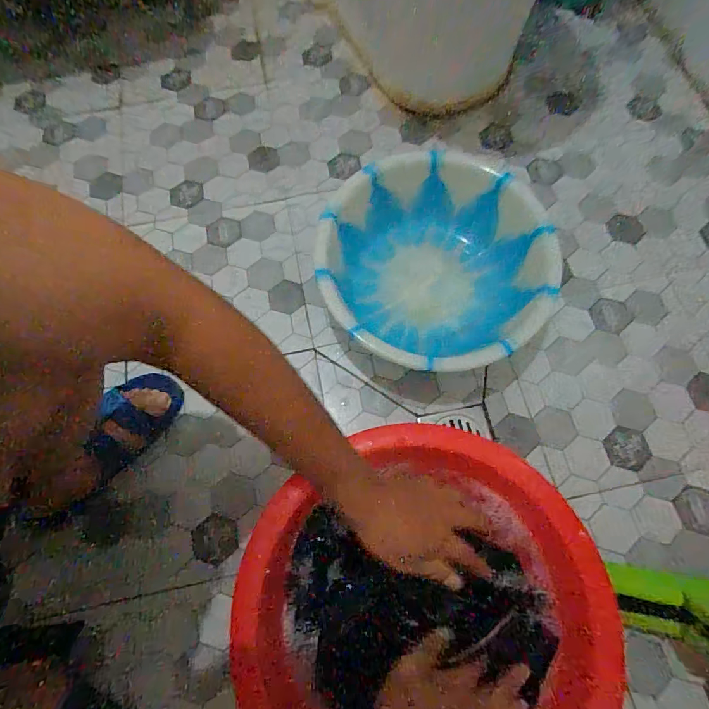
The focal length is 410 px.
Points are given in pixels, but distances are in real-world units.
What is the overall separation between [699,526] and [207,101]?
1.124 metres

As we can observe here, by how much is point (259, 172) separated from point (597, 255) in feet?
2.080

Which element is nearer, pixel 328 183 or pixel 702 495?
pixel 702 495

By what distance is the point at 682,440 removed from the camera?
595 millimetres

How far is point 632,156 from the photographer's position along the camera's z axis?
0.775 metres

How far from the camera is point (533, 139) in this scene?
30.43 inches

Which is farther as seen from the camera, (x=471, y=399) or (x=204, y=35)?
(x=204, y=35)

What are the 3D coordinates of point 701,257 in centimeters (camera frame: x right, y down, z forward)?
(58.5, -16.3, 68.4)

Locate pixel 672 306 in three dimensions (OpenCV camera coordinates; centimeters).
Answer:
(52.1, -7.9, 66.3)

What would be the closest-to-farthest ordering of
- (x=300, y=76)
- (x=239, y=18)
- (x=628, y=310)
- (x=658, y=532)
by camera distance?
(x=658, y=532)
(x=628, y=310)
(x=300, y=76)
(x=239, y=18)

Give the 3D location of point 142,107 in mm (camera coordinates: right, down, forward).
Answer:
(-439, -512, 841)

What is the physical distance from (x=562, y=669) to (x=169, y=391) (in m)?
0.611

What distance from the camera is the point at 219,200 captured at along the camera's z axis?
758mm

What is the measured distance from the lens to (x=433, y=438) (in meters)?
0.499

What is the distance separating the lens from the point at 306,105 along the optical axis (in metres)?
0.827

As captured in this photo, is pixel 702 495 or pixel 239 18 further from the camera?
pixel 239 18

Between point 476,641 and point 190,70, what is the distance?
44.28 inches

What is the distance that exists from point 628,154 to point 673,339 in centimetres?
38.2

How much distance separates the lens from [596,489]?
57.8cm

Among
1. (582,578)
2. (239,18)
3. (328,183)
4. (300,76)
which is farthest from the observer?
(239,18)

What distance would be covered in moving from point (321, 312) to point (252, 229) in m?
0.212

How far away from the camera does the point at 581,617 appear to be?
45.4 centimetres

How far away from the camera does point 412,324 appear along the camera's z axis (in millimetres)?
658
